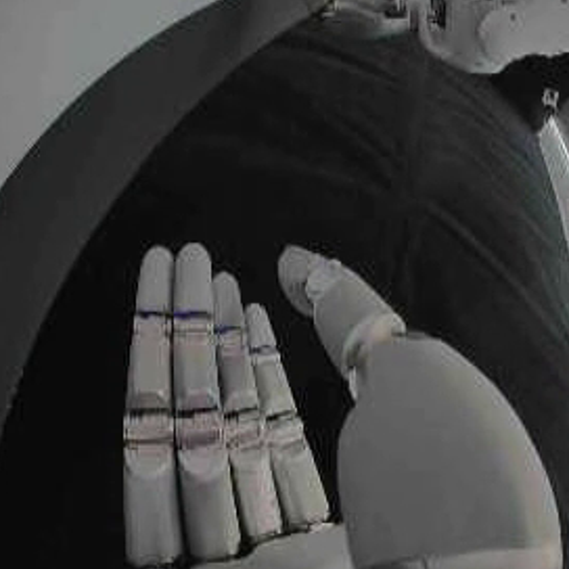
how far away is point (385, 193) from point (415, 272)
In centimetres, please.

The distance is about 25.6 centimetres.

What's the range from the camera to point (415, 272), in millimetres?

Maybe 866 millimetres.

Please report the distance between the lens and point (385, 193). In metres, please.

Depth: 0.959 metres.

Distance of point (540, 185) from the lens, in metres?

Close to 1.459 metres.

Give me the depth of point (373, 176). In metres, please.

0.973 metres or so.

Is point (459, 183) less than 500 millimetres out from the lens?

No

